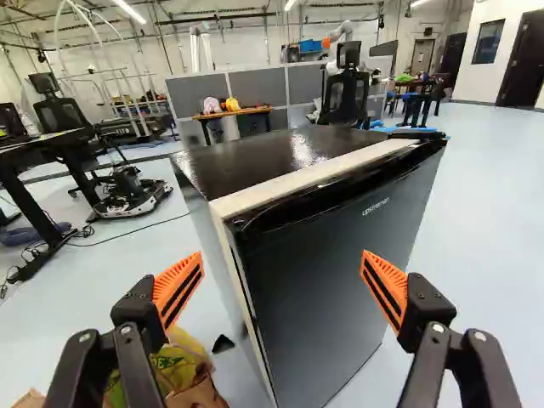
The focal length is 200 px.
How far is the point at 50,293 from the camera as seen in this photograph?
1.143 m

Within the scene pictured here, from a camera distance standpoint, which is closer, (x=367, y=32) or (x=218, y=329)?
(x=218, y=329)

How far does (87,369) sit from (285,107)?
3415 mm

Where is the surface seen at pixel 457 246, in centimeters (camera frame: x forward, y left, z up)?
(119.1, -105.3, -20.5)

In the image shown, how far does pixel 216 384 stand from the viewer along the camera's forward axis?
725mm

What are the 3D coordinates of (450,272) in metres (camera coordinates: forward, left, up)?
(1.039, -0.883, -0.311)

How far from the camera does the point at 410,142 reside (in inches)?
15.43

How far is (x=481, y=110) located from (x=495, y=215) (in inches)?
229.78

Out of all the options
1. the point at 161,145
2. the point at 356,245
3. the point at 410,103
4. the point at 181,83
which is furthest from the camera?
the point at 161,145

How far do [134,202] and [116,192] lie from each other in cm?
27.7

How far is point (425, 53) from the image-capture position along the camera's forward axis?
6718 millimetres

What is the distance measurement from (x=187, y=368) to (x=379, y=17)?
9525 mm

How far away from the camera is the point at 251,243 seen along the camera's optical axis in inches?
8.40

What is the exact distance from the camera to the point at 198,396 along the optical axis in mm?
475

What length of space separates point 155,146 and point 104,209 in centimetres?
334.1

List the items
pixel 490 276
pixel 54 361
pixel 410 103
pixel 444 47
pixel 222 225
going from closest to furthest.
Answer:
pixel 222 225
pixel 54 361
pixel 490 276
pixel 410 103
pixel 444 47

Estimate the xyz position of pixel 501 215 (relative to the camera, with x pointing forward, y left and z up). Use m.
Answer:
(1.410, -1.574, -0.022)

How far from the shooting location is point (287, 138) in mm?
495

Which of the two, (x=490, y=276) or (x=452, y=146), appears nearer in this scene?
(x=490, y=276)

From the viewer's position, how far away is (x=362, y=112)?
1845mm

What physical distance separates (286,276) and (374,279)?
5.26 inches

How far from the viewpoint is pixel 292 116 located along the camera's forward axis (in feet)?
10.421

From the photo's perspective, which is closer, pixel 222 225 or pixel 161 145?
pixel 222 225
